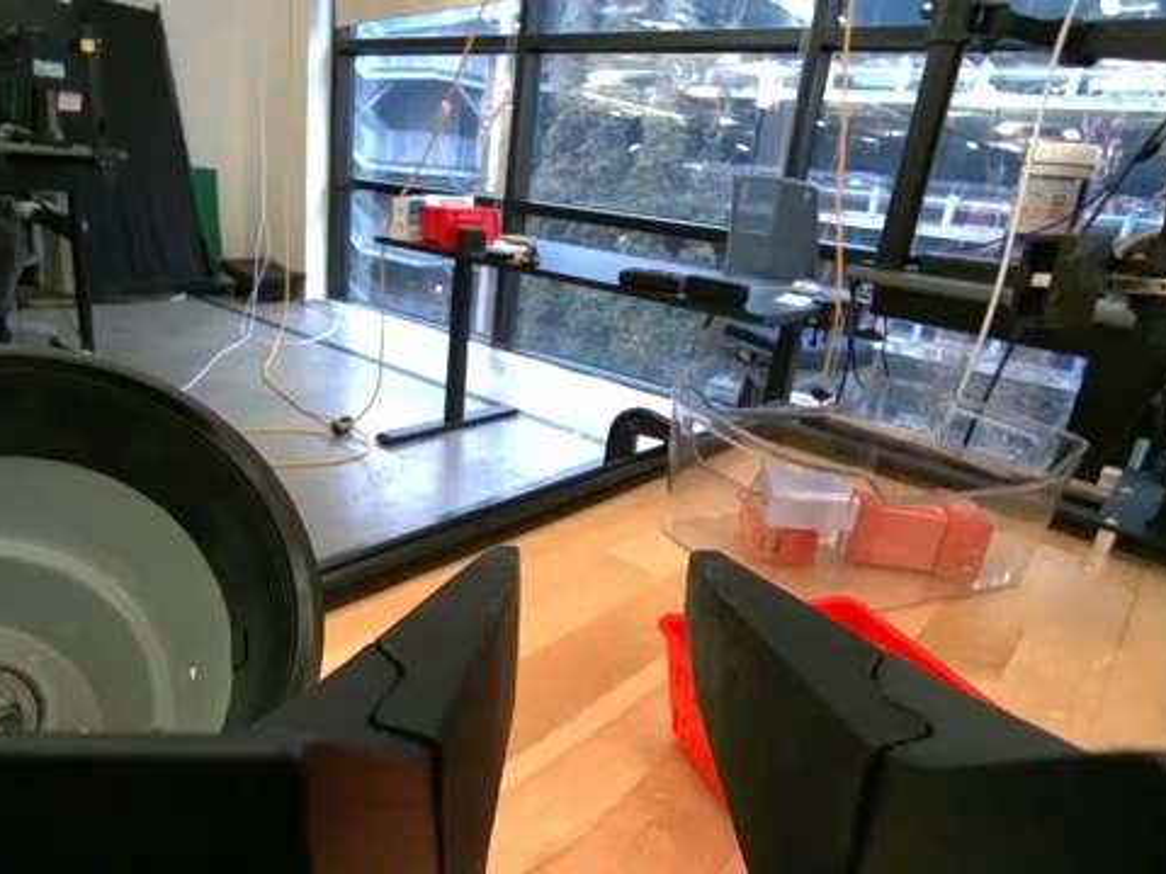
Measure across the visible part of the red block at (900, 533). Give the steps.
Actual size: about 5.7 cm
Opposite edges: (855, 526), (941, 541)
Size in the image = sqrt((941 - 855)^2 + (541 - 526)^2) = 87 px
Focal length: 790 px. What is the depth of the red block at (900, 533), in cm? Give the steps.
Distance = focal length * actual size / size in the image = 790 * 5.7 / 87 = 51.8 cm
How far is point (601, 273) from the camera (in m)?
2.355
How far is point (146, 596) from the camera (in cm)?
21.1
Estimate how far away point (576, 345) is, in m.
4.430
